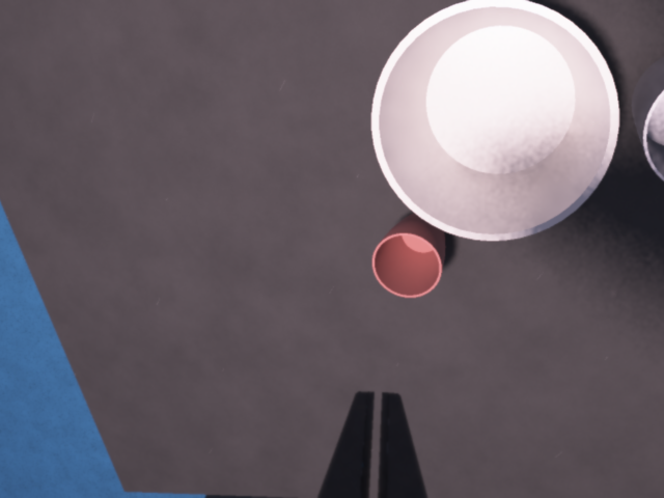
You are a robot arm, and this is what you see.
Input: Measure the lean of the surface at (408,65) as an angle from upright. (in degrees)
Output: Approx. 11 deg.
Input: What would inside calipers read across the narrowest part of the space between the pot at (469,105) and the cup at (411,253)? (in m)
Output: Approx. 0.02m.
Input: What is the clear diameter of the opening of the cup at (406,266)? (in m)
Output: Approx. 0.05m.
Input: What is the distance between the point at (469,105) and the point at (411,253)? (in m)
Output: Approx. 0.13m.
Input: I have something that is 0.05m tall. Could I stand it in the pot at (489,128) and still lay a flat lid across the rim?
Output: Yep.
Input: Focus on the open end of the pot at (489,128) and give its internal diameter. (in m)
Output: Approx. 0.14m.
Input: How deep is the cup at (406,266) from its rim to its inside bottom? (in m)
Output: Approx. 0.06m.
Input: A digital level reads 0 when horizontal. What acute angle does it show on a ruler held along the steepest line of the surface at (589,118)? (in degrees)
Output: Approx. 77 deg.
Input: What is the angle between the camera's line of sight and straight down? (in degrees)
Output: Approx. 30 deg.
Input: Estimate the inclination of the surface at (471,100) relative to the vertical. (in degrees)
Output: Approx. 90 deg.
